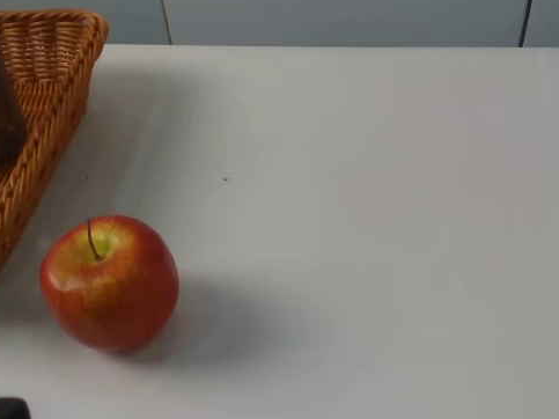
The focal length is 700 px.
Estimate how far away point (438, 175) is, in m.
0.544
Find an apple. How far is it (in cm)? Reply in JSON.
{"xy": [110, 282], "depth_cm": 41.1}
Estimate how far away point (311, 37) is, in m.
0.879
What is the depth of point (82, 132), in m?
0.611
